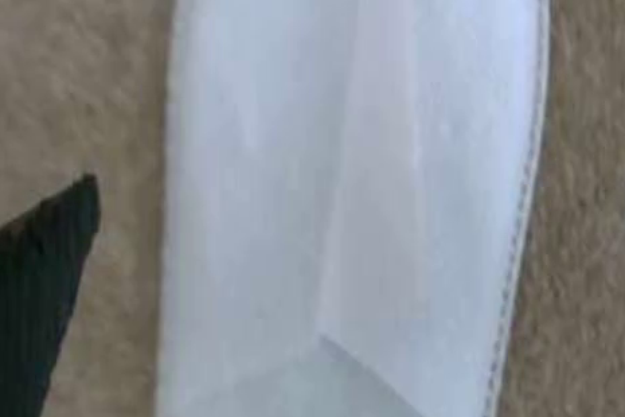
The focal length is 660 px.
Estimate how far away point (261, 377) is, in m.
0.18
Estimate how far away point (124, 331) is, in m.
0.20
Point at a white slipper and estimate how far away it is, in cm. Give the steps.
Location: (362, 41)
Edge pixels: (167, 174), (531, 190)
Size in pixels = √((531 - 167)² + (190 - 174)²) = 364 px
Actual size ≈ 10.7 cm
Depth = focal length × actual size / size in pixels = 660 × 10.7 / 364 = 19.4 cm
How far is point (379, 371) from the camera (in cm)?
17.6
